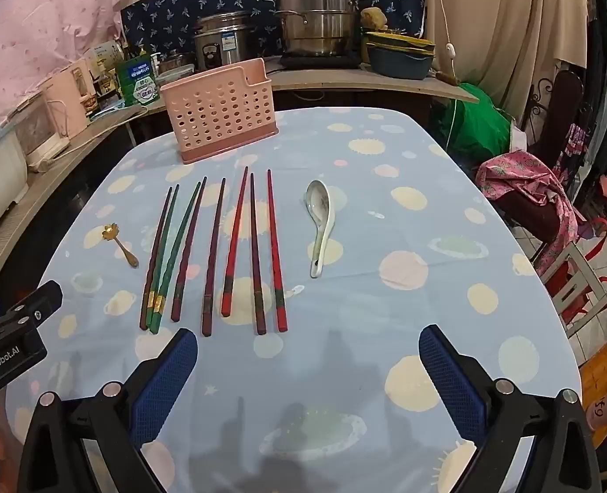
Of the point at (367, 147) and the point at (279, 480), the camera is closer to the point at (279, 480).
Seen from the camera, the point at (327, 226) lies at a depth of twenty-eight centimetres.
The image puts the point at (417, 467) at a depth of thirteen centimetres.
